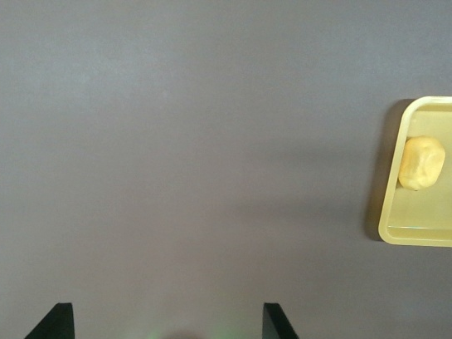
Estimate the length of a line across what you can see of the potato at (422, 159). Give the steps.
Real size ≈ 8.9 cm
Endpoints: (415, 190), (428, 136)
Size in pixels = √((428 - 415)² + (190 - 136)²) = 56 px
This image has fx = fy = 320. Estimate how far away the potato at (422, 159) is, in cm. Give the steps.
Depth = focal length · real size / size in pixels = 320 · 8.9 / 56 = 50.9 cm
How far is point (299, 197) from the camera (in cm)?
60.1
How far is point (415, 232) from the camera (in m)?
0.601
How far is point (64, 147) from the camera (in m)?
0.612
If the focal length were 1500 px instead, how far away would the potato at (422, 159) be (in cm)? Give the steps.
Depth = focal length · real size / size in pixels = 1500 · 8.9 / 56 = 238.4 cm
